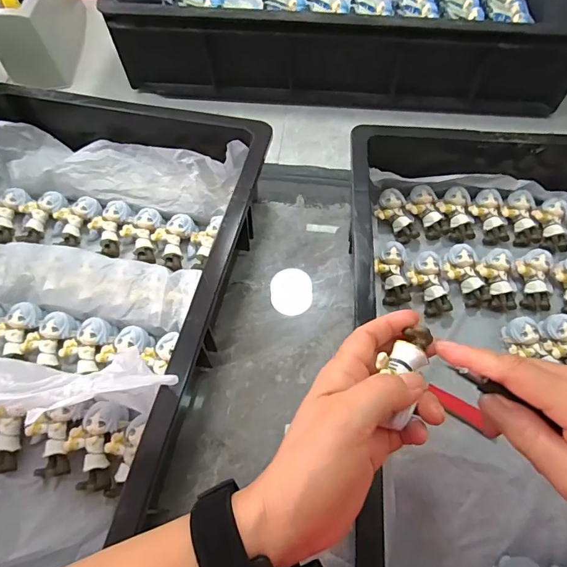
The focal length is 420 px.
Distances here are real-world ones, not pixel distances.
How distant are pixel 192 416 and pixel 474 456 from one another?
236 millimetres

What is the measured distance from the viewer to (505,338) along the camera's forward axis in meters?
0.38

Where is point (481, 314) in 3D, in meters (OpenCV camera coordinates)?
(0.195, 0.029, 0.407)

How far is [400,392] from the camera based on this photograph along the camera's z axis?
0.719 ft

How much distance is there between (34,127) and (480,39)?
508mm

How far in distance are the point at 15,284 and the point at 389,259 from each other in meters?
0.35

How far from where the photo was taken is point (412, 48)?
1.543 feet

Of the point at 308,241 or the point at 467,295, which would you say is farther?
the point at 308,241

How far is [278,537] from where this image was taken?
0.652 feet

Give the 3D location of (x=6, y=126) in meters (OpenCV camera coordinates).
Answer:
(-0.284, -0.164, 0.438)

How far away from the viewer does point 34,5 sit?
514 mm

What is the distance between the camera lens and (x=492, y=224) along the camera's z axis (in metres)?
0.44

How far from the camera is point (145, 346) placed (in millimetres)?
373

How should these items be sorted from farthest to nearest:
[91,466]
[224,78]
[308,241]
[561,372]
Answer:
[224,78] → [308,241] → [91,466] → [561,372]

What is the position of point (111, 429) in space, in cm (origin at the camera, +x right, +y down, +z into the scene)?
(-13.1, 11.1, 34.1)

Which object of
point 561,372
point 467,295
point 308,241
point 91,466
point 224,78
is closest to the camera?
point 561,372

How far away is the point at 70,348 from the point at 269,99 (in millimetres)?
399

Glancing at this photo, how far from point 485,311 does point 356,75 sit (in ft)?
1.09

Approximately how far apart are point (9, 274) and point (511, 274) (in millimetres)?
485

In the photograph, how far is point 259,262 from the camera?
17.28 inches

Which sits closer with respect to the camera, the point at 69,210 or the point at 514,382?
the point at 514,382

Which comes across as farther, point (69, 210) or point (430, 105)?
point (430, 105)

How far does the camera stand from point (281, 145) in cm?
51.8
